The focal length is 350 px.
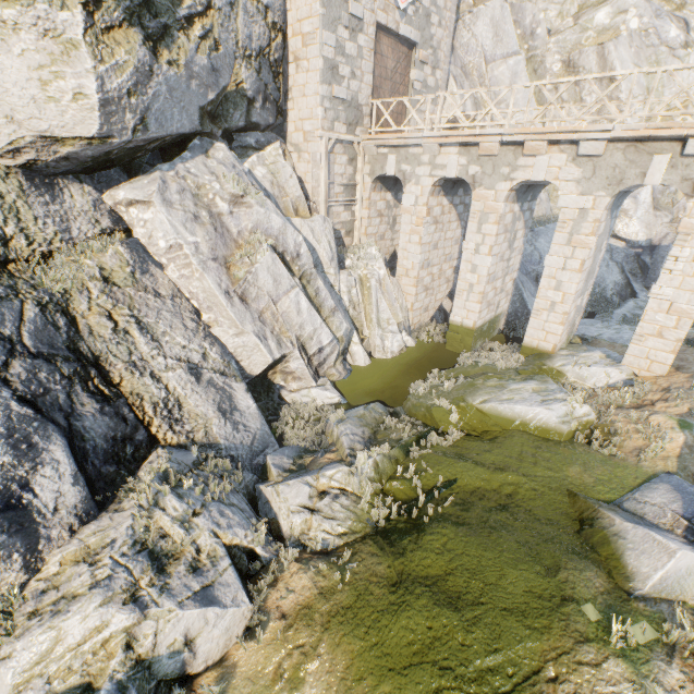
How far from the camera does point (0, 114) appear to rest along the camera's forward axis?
24.1 feet

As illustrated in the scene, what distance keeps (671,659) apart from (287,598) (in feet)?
18.3

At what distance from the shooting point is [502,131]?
11.3 m

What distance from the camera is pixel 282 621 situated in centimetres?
585

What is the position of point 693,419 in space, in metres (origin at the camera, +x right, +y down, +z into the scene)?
(8.67, 1.82, 8.70)

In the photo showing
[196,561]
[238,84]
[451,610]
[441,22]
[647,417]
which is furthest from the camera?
[441,22]

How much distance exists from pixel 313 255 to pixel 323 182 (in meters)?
3.23

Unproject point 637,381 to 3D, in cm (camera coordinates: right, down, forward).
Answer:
(872, 104, 1044)

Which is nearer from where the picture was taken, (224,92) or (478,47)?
(224,92)

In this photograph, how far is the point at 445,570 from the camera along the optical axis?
19.5 ft

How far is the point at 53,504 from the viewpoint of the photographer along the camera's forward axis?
579cm

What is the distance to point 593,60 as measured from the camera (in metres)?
21.3

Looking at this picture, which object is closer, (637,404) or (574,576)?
(574,576)

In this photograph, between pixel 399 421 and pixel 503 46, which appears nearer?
pixel 399 421

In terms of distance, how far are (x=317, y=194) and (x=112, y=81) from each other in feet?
25.7

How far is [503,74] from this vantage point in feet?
68.5

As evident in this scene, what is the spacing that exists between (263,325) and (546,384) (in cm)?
882

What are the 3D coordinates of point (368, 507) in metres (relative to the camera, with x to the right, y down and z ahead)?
(0.46, 3.40, 7.39)

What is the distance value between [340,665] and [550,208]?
26.3 metres

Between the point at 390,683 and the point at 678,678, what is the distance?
368 centimetres

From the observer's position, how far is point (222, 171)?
10459 millimetres

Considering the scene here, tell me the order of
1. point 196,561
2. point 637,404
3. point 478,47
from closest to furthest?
1. point 196,561
2. point 637,404
3. point 478,47

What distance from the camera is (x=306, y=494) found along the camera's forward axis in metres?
7.63
